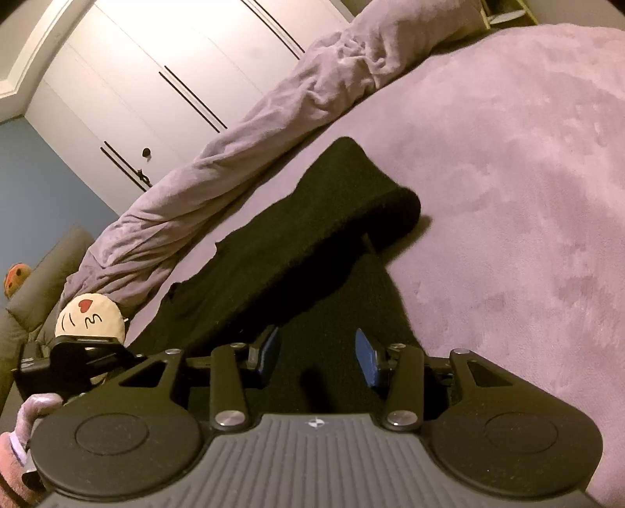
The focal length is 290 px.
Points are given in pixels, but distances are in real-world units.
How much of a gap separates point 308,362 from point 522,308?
0.381ft

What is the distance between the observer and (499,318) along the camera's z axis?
119 millimetres

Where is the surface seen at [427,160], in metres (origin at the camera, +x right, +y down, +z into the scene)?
(0.104, -0.097, 0.248)

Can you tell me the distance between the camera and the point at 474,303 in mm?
134

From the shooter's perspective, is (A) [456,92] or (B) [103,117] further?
(B) [103,117]

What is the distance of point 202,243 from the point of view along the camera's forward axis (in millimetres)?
669

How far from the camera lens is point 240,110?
1.853m

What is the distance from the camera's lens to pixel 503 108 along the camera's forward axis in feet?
0.691

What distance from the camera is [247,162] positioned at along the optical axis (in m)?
0.589

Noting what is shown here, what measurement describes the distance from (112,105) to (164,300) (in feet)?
7.069

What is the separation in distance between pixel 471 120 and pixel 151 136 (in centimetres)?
229.9

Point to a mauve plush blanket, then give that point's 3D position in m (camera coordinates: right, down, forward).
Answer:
[508, 156], at (0.144, -0.079, 0.173)

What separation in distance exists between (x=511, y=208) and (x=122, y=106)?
2.496 m

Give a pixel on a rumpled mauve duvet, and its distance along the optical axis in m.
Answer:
(242, 156), 0.573 m

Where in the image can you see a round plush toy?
(88, 317)

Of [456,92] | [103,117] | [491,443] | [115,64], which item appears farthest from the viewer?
[103,117]

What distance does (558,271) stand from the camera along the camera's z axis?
0.107 m

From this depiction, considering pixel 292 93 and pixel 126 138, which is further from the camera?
pixel 126 138

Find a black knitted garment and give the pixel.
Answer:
[297,250]

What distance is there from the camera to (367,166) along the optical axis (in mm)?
227

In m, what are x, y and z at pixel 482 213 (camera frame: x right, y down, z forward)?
(0.107, -0.031, 0.164)
